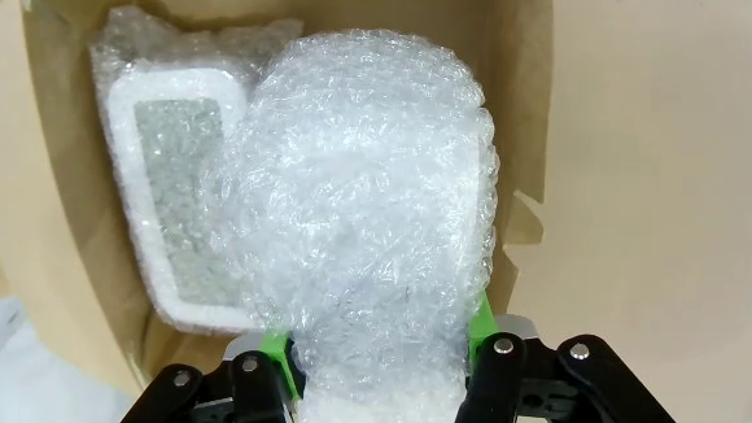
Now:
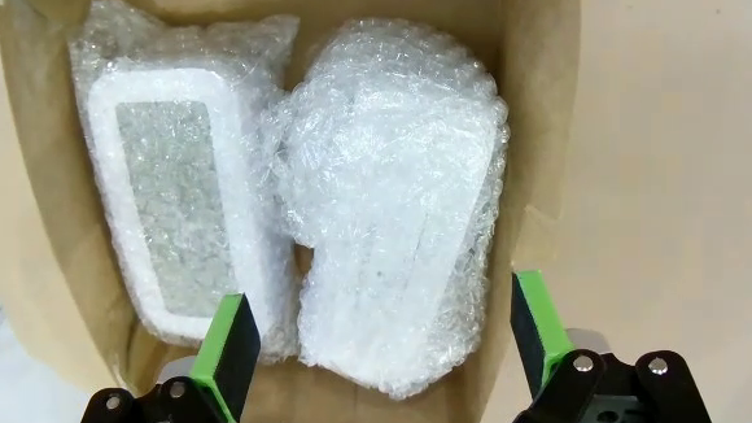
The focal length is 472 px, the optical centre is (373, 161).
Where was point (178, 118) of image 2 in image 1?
[192, 114]
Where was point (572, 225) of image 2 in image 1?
[568, 215]
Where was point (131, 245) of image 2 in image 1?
[147, 236]
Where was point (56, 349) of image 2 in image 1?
[74, 339]
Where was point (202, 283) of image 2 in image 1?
[215, 271]
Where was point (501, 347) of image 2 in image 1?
hidden
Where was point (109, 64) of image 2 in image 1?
[128, 65]
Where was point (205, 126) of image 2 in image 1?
[217, 121]
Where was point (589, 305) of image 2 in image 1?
[589, 295]
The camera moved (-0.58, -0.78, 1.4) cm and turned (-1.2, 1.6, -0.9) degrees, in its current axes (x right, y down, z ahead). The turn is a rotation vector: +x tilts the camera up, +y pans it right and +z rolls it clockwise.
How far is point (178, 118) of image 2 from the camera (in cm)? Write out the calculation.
In image 1: (192, 114)
Lens distortion: too large to triangulate
Depth ≈ 16.7 cm
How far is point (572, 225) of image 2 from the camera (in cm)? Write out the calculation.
In image 1: (568, 215)
Lens distortion: too large to triangulate
Depth ≈ 24.9 cm
